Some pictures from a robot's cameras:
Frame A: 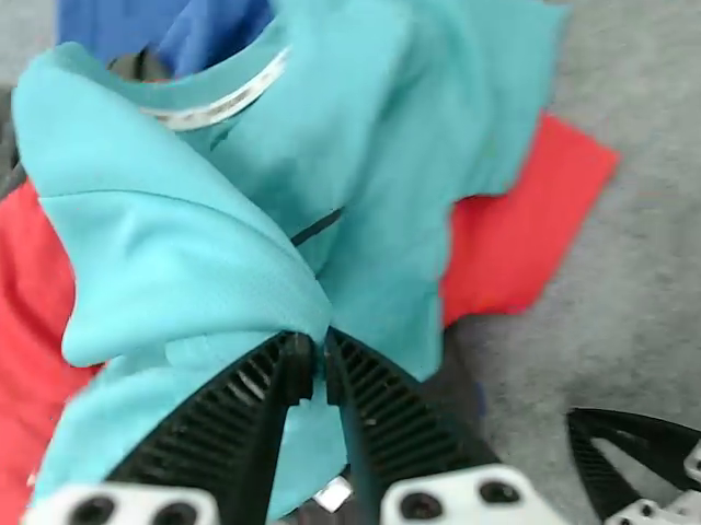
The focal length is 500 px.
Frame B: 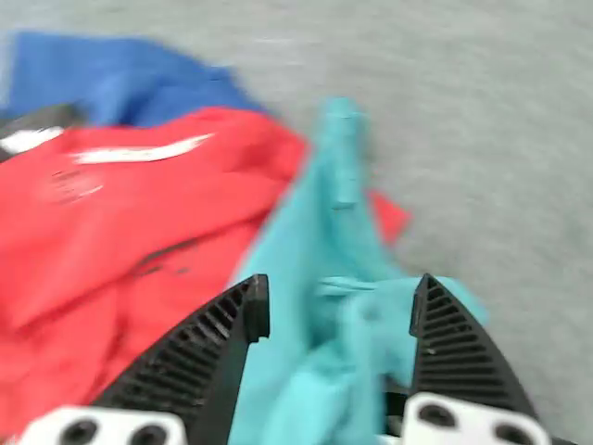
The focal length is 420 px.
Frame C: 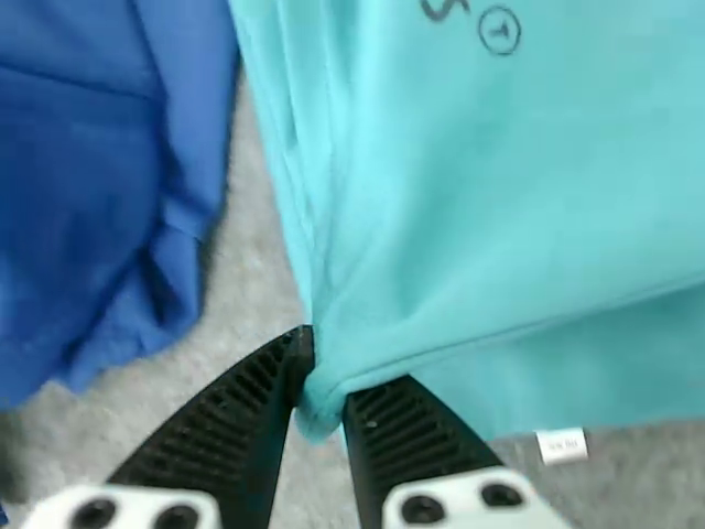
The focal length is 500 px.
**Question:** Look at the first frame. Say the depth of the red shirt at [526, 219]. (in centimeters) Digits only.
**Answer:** 27.1

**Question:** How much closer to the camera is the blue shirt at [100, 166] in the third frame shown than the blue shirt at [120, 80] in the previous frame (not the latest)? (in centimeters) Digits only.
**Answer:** 23.3

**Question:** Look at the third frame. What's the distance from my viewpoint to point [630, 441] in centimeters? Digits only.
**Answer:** 16.3

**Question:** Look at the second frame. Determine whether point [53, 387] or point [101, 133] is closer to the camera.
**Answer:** point [53, 387]

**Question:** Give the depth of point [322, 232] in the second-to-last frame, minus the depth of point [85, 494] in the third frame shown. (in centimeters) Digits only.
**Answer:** 26.0

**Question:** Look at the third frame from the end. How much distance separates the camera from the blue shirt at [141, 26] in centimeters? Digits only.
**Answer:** 29.0

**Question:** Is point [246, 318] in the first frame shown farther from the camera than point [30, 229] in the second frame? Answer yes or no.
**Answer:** no

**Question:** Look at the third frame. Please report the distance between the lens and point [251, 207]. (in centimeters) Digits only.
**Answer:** 15.7

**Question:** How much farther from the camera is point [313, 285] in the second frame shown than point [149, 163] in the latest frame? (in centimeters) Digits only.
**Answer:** 16.4

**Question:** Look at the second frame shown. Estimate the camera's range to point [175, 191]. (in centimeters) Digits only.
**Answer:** 32.3

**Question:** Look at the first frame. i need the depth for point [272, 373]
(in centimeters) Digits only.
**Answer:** 11.1

